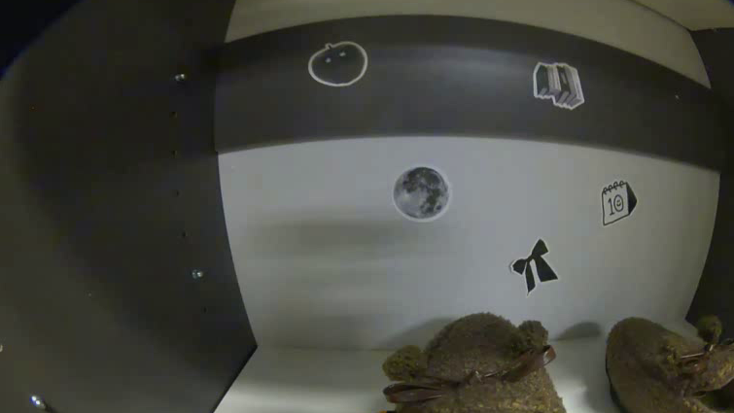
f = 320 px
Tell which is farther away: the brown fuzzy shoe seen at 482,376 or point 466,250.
point 466,250
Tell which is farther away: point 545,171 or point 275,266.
point 275,266
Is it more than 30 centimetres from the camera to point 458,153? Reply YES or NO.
NO
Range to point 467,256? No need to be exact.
approximately 22 centimetres
